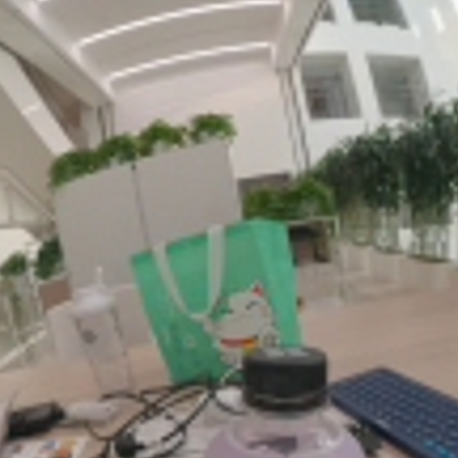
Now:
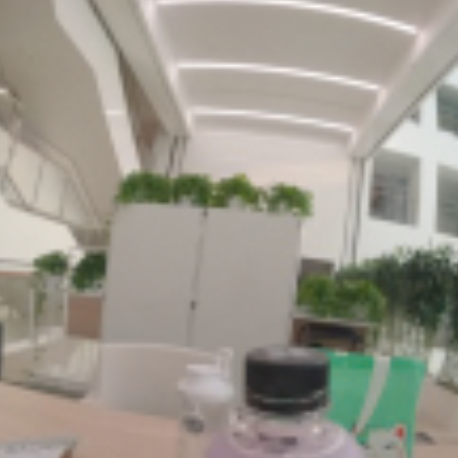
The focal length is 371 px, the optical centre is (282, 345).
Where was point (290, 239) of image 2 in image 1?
[221, 162]
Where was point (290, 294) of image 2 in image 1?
[236, 213]
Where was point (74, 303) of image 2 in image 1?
[44, 292]
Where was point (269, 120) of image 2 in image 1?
[184, 61]
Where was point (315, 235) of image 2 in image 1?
[261, 152]
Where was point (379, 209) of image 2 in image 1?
[321, 111]
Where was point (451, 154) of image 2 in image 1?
[377, 42]
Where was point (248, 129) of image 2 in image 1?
[166, 75]
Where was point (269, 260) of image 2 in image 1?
[207, 188]
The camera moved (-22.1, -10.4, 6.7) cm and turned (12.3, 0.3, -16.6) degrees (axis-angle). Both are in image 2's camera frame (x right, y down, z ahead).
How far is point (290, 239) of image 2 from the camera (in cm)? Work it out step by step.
Same point in image 1: (221, 162)
Lens distortion: too large to triangulate
Depth ≈ 294.9 cm
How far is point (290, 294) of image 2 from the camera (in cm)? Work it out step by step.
Same point in image 1: (236, 213)
Lens distortion: too large to triangulate
Depth ≈ 300.8 cm
